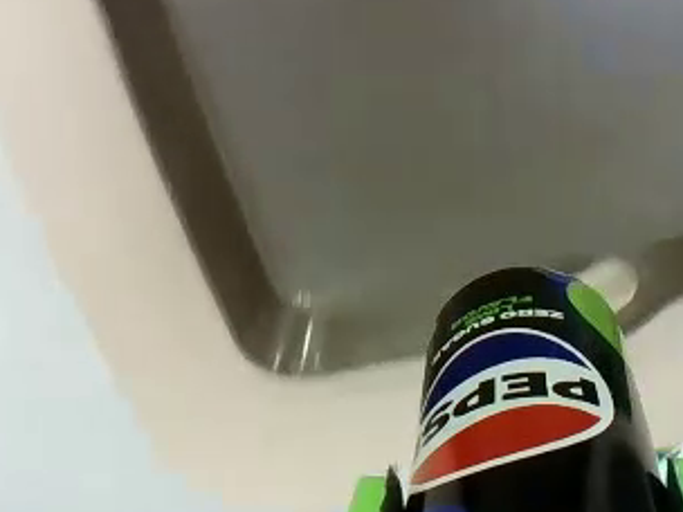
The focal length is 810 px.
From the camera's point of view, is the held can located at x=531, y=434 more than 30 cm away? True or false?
False.
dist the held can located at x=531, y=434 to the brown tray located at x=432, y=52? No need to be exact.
About 22 cm.
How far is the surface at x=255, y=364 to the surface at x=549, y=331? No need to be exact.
About 24 cm.
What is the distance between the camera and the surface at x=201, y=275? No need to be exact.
About 37 cm.
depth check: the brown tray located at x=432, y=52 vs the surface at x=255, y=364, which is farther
The surface at x=255, y=364.
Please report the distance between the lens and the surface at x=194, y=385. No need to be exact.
About 43 cm.
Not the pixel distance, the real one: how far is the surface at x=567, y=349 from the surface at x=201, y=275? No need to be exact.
About 24 cm.
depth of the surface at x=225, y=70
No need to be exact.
About 34 cm.
